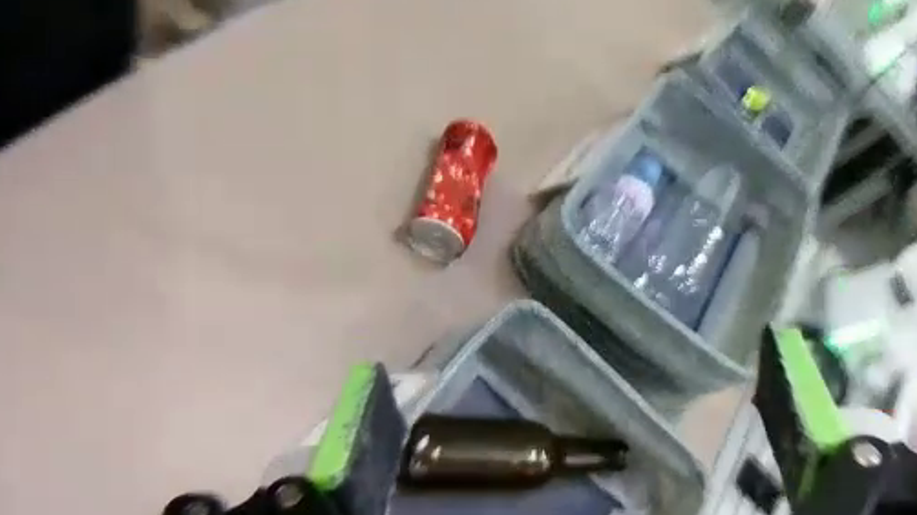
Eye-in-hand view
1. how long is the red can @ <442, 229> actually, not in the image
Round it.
About 12 cm
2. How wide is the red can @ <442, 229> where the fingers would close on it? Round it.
About 4 cm
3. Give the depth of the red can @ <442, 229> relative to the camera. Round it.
About 50 cm
